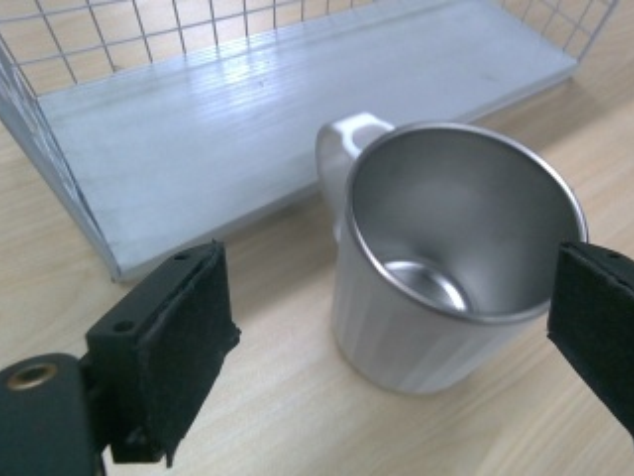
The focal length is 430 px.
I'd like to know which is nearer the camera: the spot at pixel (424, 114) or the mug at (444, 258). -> mug at (444, 258)
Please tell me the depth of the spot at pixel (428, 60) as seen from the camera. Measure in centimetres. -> 34.4
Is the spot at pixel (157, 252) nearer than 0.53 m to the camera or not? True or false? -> true
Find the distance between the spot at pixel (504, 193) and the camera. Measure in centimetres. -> 18.3
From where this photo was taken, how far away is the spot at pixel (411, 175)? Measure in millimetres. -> 194
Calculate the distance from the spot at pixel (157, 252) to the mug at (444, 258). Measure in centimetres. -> 15.2
